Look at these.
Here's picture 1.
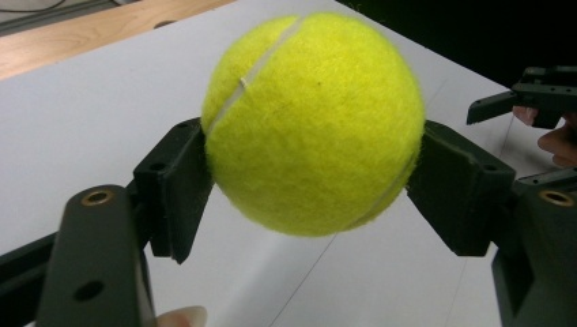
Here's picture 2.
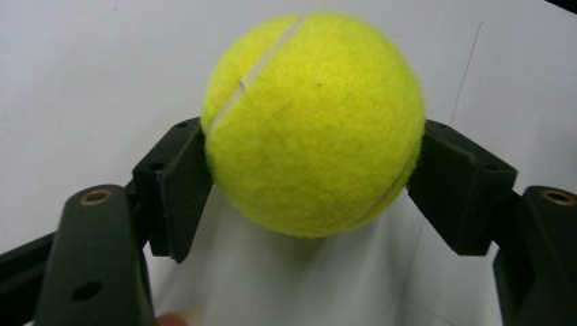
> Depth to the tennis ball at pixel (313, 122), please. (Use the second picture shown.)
6.2 centimeters
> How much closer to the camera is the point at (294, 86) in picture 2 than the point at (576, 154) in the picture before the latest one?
22.3 centimeters
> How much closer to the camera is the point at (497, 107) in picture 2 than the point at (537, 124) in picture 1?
11.7 centimeters
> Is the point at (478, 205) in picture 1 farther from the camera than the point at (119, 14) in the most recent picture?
no
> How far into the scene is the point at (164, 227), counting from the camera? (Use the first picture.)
7.9 centimeters
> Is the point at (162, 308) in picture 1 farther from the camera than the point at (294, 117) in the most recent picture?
yes
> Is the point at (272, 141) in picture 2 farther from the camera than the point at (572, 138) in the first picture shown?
no
